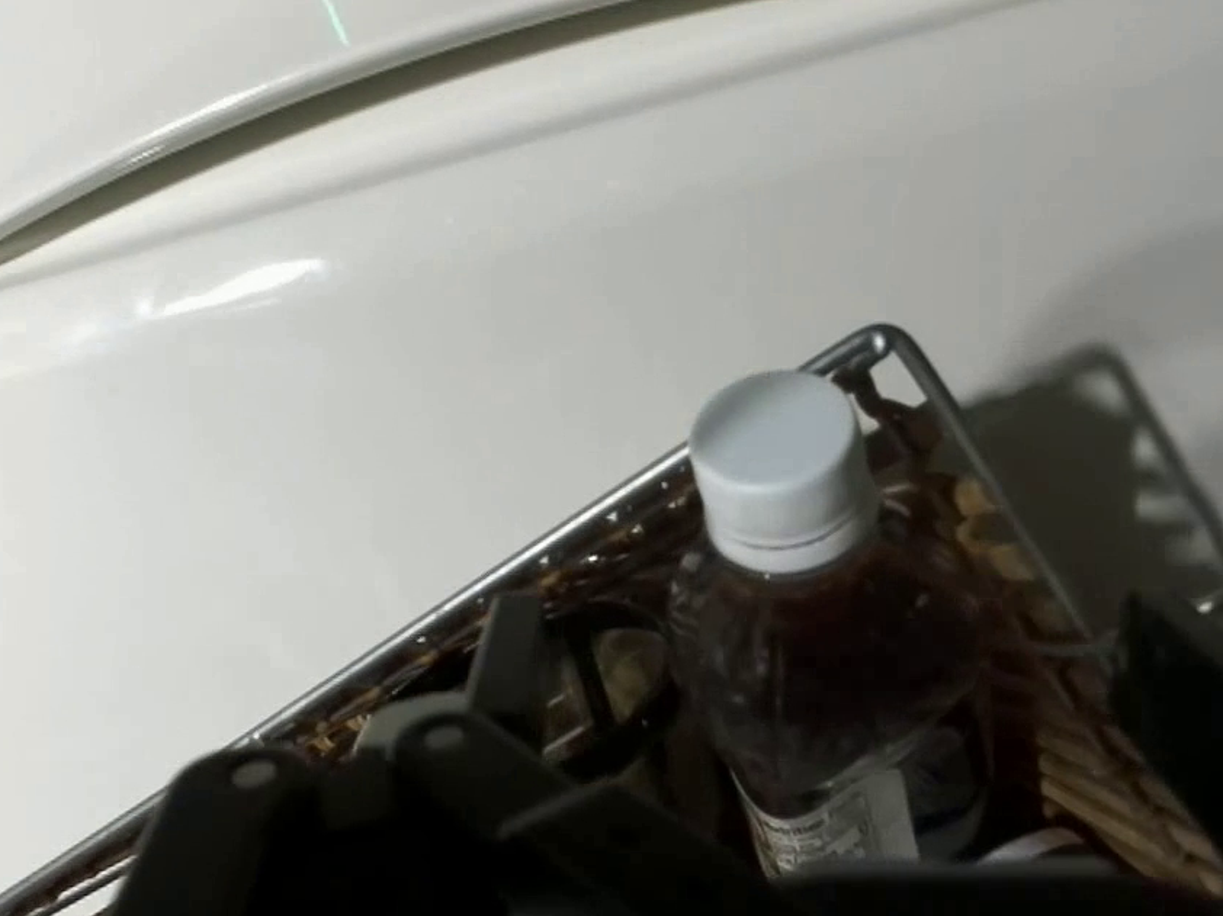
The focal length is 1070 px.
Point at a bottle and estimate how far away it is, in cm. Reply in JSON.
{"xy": [827, 611], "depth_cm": 18.9}
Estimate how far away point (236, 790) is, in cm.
10.3
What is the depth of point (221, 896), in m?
0.090
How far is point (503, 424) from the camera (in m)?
0.327
